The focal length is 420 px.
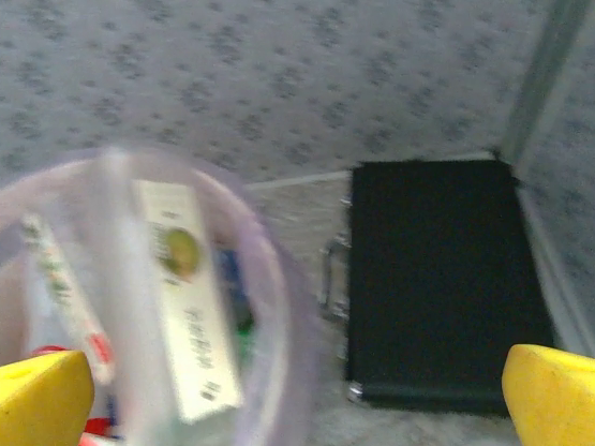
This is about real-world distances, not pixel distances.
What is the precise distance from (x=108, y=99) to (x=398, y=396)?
0.473 m

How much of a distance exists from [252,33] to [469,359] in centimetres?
40.7

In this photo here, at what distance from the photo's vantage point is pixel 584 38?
1.449 ft

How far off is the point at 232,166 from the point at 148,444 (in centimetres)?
46.3

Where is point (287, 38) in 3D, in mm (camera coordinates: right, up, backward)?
(-11, 207, -461)

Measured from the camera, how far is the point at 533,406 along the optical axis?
0.085 meters

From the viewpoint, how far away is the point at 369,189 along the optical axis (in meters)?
0.535

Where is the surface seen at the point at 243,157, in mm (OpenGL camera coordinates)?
(-79, 98, -617)

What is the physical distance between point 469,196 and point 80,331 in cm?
43.6

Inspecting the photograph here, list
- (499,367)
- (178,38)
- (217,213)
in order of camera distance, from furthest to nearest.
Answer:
(178,38) > (499,367) > (217,213)

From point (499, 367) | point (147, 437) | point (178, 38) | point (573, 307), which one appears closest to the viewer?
point (147, 437)

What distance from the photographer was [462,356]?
413 mm

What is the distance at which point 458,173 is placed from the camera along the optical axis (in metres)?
0.530

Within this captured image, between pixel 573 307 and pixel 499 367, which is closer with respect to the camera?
pixel 499 367

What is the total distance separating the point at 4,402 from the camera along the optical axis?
0.069 m

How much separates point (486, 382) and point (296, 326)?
0.273 meters

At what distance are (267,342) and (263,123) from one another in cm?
41.1

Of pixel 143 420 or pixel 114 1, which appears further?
pixel 114 1

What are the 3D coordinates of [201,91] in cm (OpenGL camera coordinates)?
(-12.0, 16.4, -51.4)

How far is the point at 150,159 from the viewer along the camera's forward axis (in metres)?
0.239

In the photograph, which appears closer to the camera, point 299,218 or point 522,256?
point 522,256

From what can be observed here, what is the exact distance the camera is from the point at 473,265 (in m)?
0.463

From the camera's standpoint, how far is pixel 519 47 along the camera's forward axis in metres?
0.494
